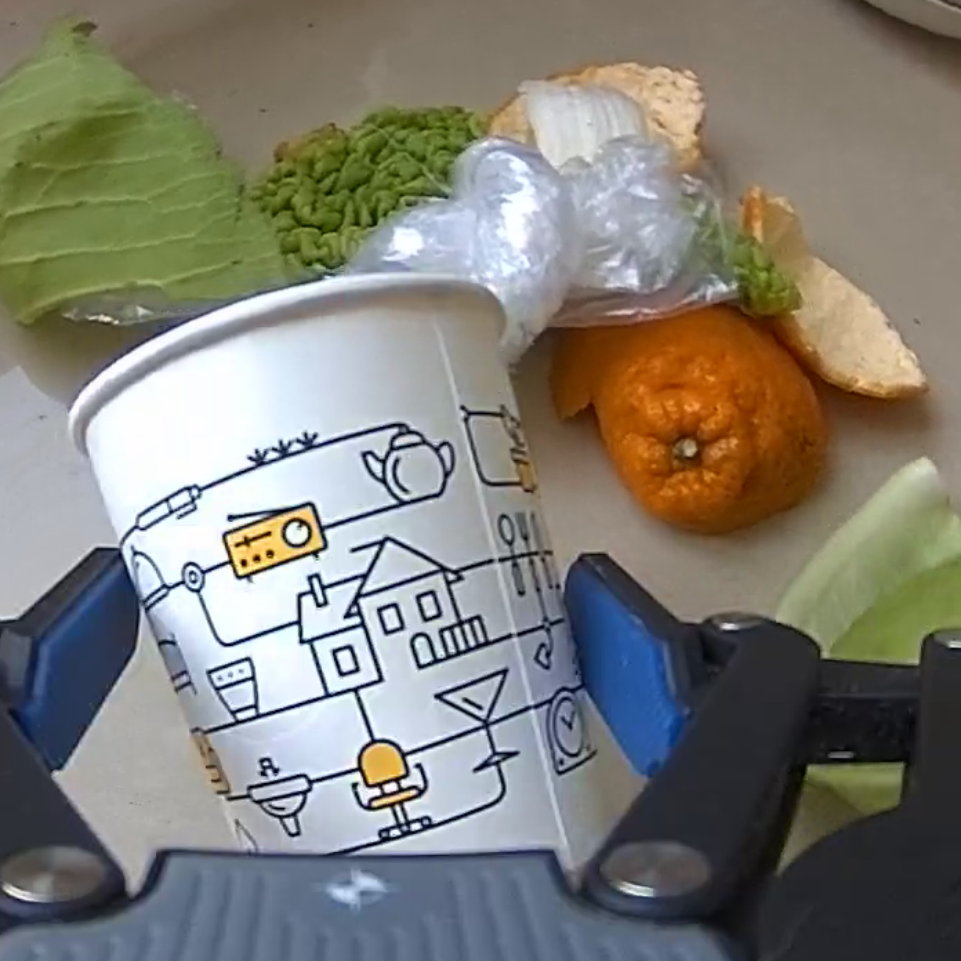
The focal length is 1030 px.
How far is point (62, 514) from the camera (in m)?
0.241
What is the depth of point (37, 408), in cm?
25.9
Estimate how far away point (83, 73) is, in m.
0.248
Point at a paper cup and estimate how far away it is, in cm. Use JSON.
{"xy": [315, 474], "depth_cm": 11.9}
